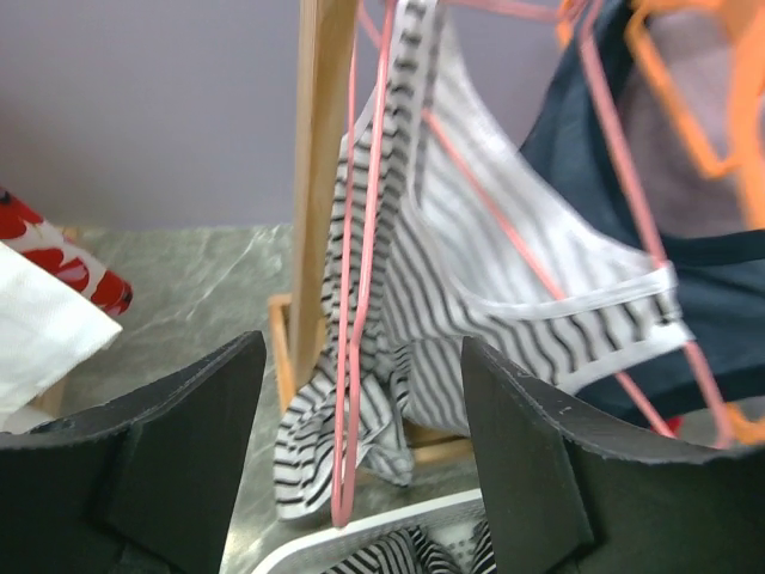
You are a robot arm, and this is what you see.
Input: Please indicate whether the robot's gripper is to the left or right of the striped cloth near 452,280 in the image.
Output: left
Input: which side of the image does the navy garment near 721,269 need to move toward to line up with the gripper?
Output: left
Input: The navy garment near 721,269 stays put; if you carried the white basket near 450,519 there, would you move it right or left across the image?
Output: right
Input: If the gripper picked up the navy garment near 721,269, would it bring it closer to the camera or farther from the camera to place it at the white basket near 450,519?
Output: farther
